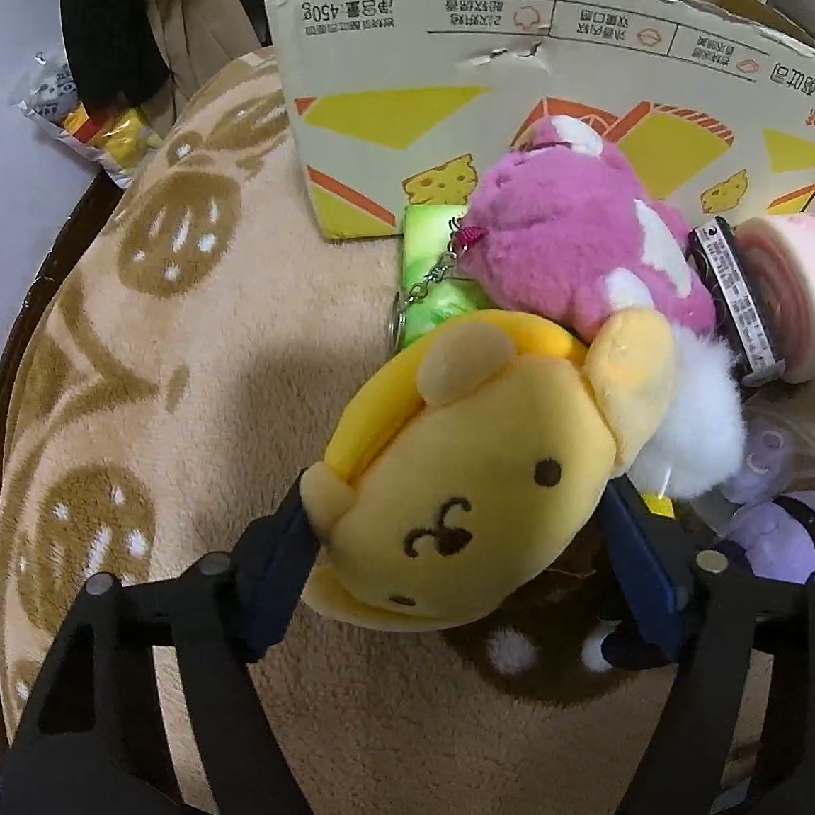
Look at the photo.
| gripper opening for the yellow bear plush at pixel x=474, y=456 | 5.5 cm. |
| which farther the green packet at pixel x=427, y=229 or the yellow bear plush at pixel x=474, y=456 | The green packet. |
